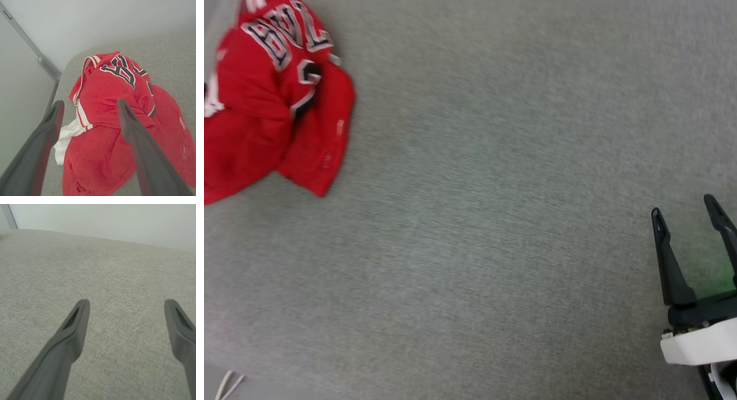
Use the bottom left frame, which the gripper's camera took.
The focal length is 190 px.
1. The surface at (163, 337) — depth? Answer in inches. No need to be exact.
It's roughly 6 inches from the lens.
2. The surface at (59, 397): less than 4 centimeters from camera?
no
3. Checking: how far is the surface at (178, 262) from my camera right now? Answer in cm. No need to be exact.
About 26 centimeters.
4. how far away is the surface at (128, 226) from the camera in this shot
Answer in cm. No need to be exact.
Roughly 53 centimeters.
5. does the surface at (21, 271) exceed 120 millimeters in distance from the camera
yes
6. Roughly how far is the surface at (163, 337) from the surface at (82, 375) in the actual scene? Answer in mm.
Straight line: 69 millimeters.
